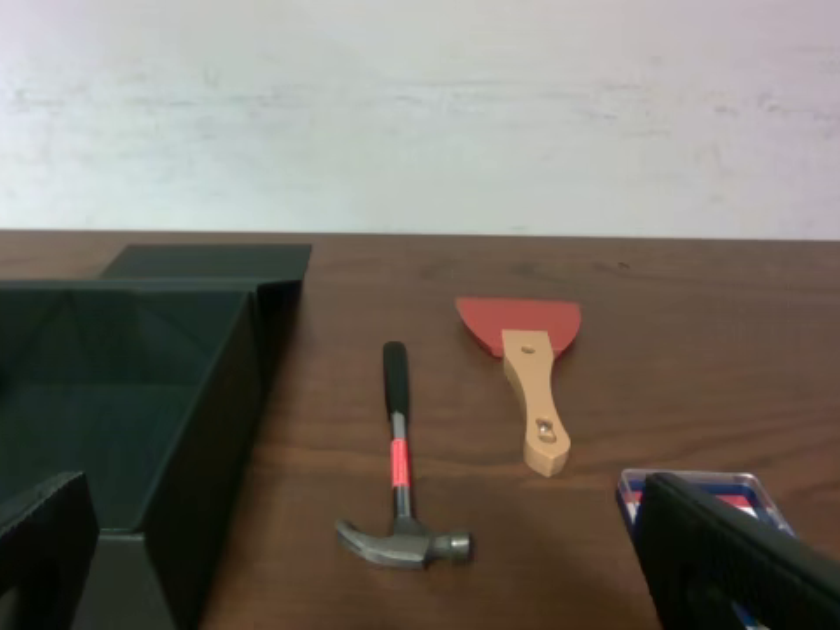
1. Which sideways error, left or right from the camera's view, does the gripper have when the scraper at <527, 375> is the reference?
left
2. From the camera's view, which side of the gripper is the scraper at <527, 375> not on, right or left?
left
